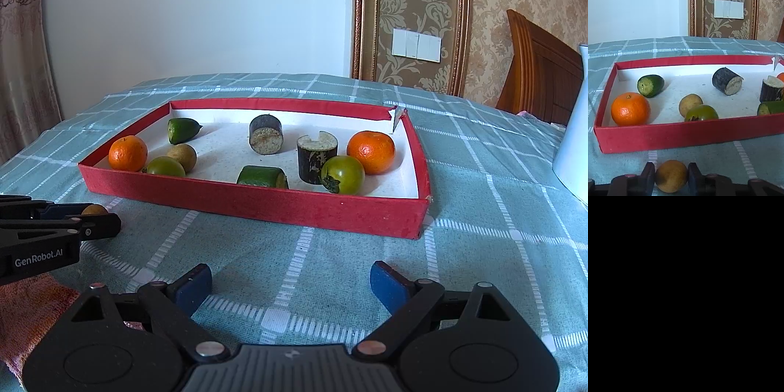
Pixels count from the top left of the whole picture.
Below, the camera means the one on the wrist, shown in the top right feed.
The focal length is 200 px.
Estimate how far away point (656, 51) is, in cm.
48.4
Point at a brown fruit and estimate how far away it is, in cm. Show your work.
Location: (671, 176)
Edge pixels: (670, 193), (672, 159)
Size in pixels = √((672 − 670)² + (193 − 159)²) = 34 px
True size ≈ 2.5 cm
Distance from the camera = focal length × true size / size in pixels = 200 × 2.5 / 34 = 14.7 cm
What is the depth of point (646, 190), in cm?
9.8
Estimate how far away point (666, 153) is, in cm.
19.2
